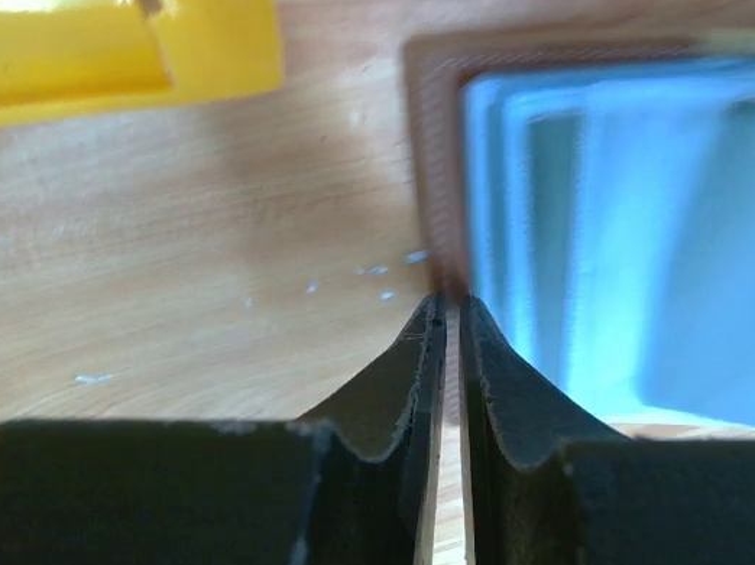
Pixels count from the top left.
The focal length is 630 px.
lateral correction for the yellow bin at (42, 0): left
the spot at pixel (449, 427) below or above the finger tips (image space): below
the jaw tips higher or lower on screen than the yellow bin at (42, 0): lower
